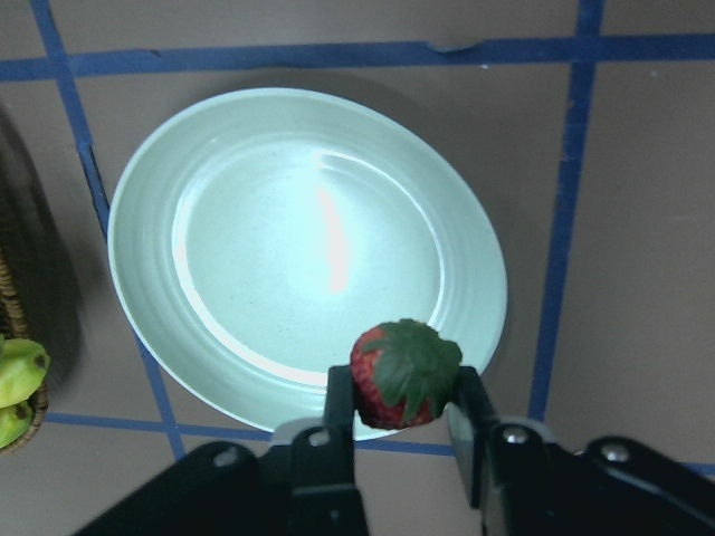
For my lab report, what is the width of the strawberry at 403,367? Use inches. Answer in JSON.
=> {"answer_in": 1.1}
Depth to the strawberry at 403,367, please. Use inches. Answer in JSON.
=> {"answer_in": 5.2}
